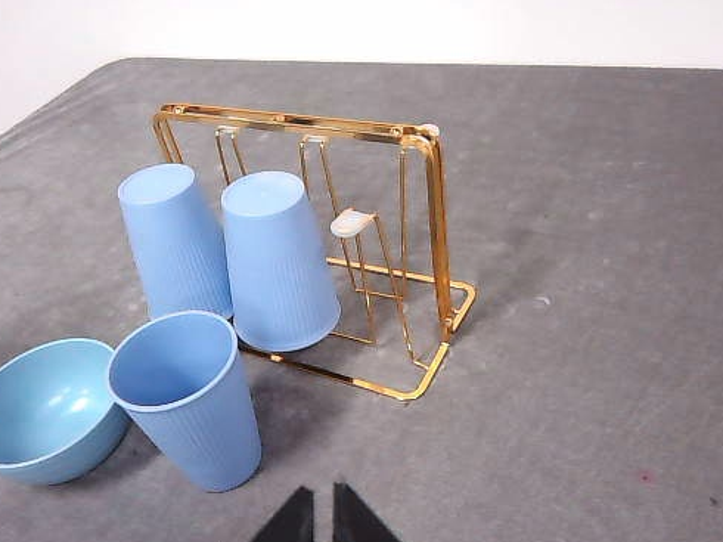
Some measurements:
Q: Please tell me the depth of the bowl seen at (36, 412) as seen from the camera. Reply in plain English.
A: In camera coordinates, the bowl seen at (36, 412) has a depth of 52.0cm.
Q: Please tell me the depth of the upright cup seen at (192, 400) as seen from the camera. Reply in plain English.
A: In camera coordinates, the upright cup seen at (192, 400) has a depth of 37.2cm.
Q: Please tell me the depth of the cupboard seen at (434, 219) as seen from the camera. Reply in plain English.
A: In camera coordinates, the cupboard seen at (434, 219) has a depth of 42.8cm.
Q: Tell me how wide the upright cup seen at (192, 400) is. Reply in plain English.
A: The true width of the upright cup seen at (192, 400) is 7.0cm.
Q: how long the upright cup seen at (192, 400) is? Reply in plain English.
A: The object referred to as the upright cup seen at (192, 400) is roughly 12.1cm long.
